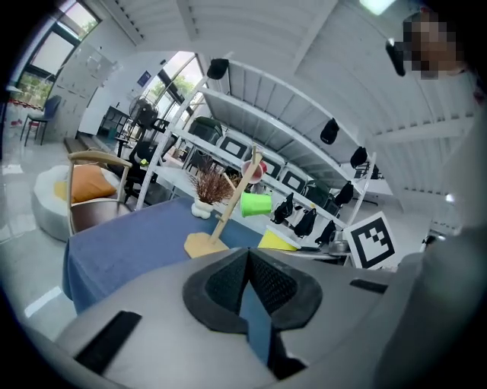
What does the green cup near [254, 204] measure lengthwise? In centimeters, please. 8 centimeters
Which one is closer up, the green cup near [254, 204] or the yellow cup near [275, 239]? The yellow cup
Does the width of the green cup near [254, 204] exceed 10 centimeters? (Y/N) N
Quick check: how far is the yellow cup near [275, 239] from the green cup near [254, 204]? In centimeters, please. 13 centimeters
